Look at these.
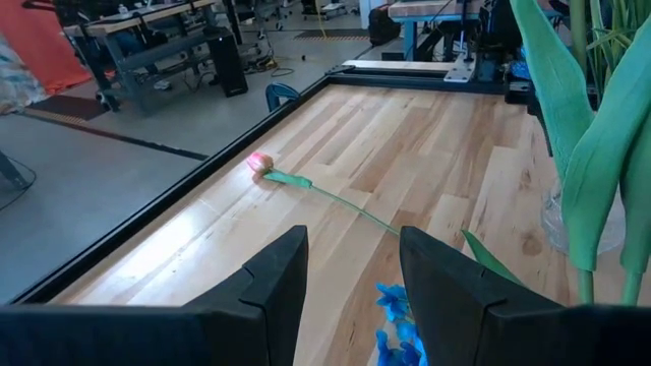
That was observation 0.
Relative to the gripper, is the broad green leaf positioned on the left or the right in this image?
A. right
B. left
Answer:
A
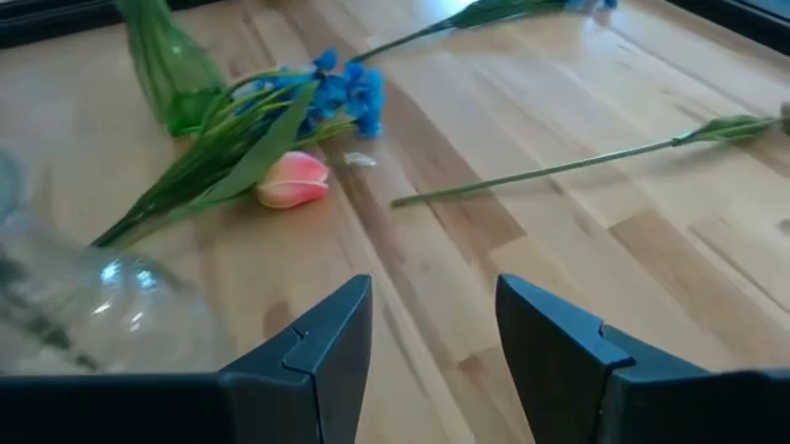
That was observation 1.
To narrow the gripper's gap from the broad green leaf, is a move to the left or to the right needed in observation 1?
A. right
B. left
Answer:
B
